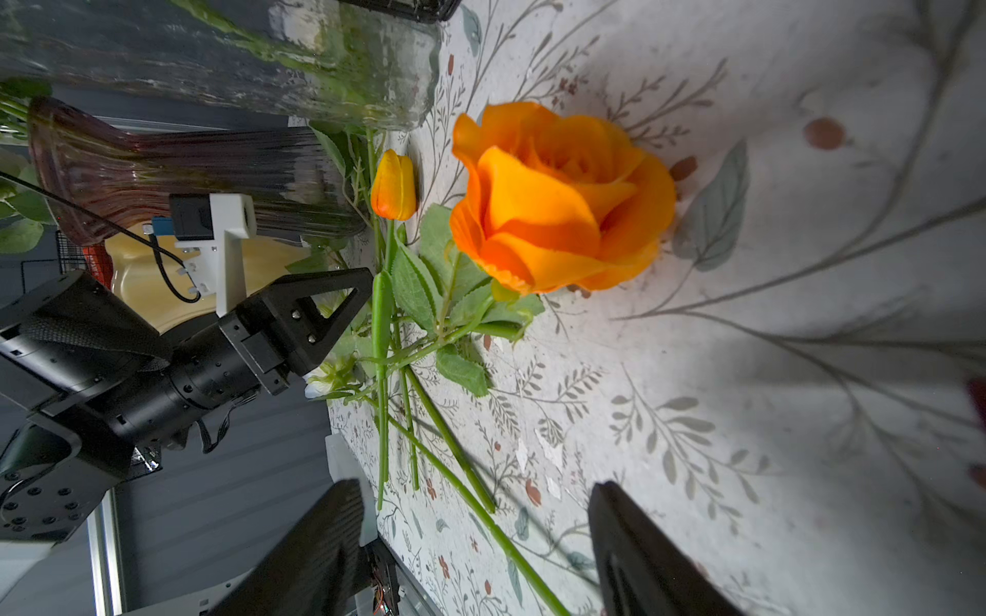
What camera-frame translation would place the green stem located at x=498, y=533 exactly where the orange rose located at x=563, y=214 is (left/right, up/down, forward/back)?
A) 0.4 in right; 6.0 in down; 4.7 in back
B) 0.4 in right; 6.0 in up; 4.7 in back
B)
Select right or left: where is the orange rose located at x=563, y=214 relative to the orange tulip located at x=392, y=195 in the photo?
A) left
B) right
B)
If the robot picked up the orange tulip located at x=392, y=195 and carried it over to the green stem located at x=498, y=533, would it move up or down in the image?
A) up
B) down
B)
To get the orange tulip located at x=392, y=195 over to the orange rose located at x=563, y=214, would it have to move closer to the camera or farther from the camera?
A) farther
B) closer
B)
